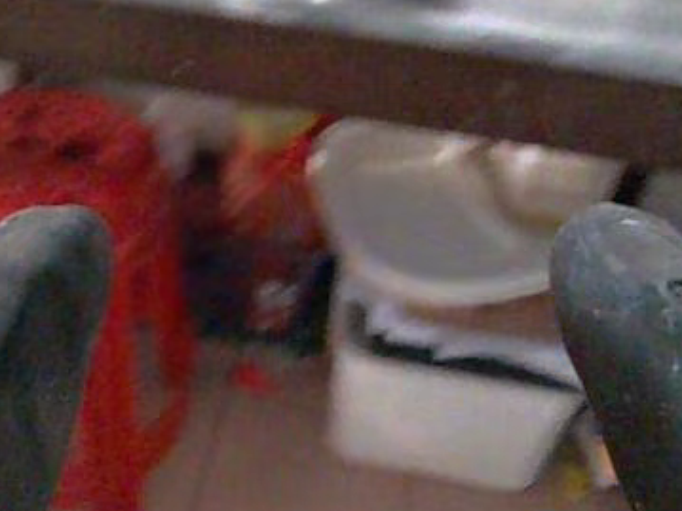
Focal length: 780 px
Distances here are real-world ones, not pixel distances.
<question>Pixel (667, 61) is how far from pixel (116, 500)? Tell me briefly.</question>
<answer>That's roughly 765mm.</answer>
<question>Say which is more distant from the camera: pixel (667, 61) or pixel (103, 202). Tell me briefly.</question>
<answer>I think pixel (103, 202).</answer>
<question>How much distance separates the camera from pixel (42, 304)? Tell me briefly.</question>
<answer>Looks like 74mm.</answer>
